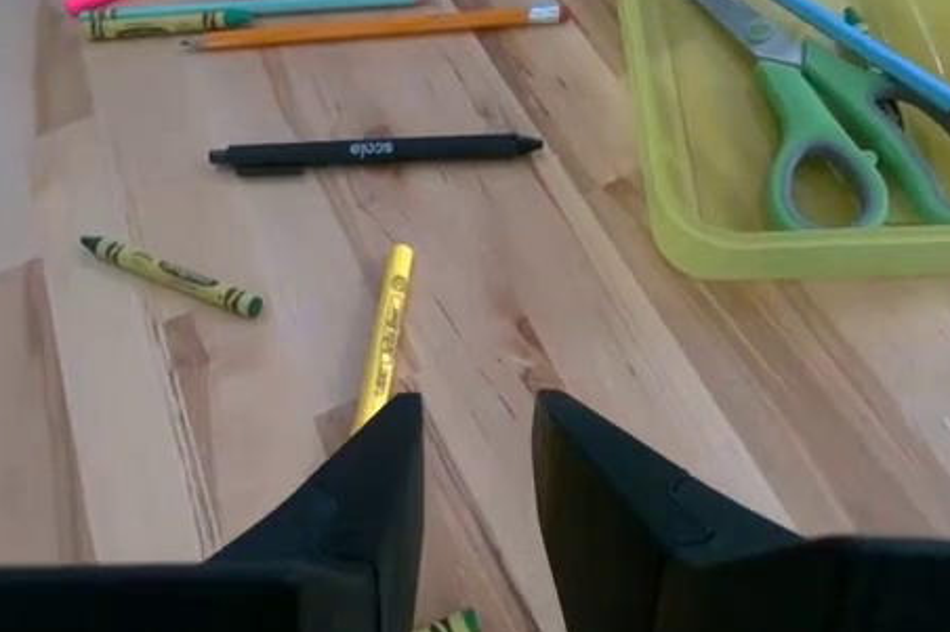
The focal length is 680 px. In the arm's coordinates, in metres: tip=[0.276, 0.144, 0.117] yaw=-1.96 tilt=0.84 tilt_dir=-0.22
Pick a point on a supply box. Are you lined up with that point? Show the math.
Supply box: pixel (837, 112)
Going straight down, the gripper lands at: (512, 534)
Error right in the image: about 0.138 m
Error up in the image: about 0.157 m
Image right, in the arm's axes = (cos(yaw), sin(yaw)) = (cos(-1.96), sin(-1.96)) = (-0.379, -0.925)
Image up, in the arm's axes = (-sin(yaw), cos(yaw)) = (0.925, -0.379)
Move = error right * image right + error up * image up = 0.138 * (-0.379, -0.925) + 0.157 * (0.925, -0.379) = (0.093, -0.187) m
New position = tip + move = (0.276, 0.144) + (0.093, -0.187) = (0.369, -0.043) m
Length of the move = sqrt(0.093^2 + (-0.187)^2) = 0.209 m
Lined up (within 0.02 m)? 0.209 >= 0.02, so no
